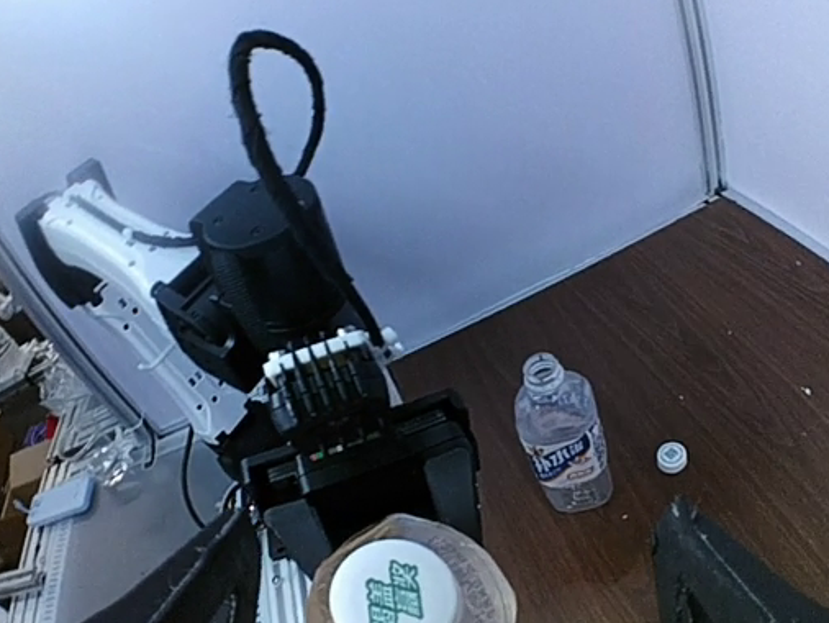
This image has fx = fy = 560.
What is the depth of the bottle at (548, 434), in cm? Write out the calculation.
True span ≈ 6.3 cm
Opposite edges: (521, 442), (598, 422)
Span in pixels = √((598 - 521)² + (442 - 422)²) = 80 px
Depth = focal length × true span / span in pixels = 560 × 6.3 / 80 = 44.1 cm
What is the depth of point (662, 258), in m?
0.745
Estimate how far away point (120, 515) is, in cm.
64.9
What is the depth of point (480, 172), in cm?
73.1
